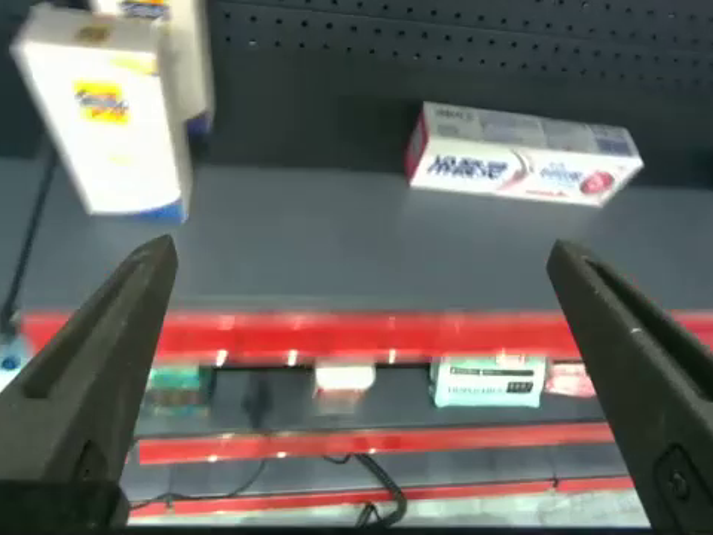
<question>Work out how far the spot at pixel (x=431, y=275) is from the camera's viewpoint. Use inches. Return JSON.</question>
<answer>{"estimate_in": 15.1}</answer>
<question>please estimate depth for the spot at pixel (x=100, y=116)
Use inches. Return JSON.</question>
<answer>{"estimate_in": 11.1}</answer>
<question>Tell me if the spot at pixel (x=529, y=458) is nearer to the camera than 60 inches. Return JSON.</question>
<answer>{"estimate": true}</answer>
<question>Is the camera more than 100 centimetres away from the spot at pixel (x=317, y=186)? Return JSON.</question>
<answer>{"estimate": false}</answer>
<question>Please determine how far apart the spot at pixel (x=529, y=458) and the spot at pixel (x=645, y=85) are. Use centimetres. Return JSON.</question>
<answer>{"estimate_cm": 87.2}</answer>
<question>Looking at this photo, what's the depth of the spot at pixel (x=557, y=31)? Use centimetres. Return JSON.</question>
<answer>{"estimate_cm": 53.2}</answer>
